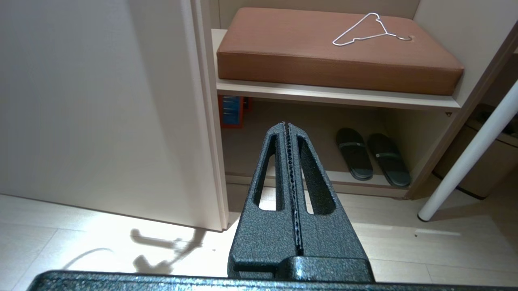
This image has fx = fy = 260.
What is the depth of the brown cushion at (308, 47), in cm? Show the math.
Physical size ≈ 66.0 cm
Edge pixels: (222, 41), (455, 58)
Apparent size = sqrt((455 - 222)^2 + (58 - 41)^2) = 234 px
Distance = focal length * physical size / apparent size = 260 * 66.0 / 234 = 73.3 cm
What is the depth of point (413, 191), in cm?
95.2
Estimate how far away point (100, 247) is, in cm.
83.8
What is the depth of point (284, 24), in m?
0.884
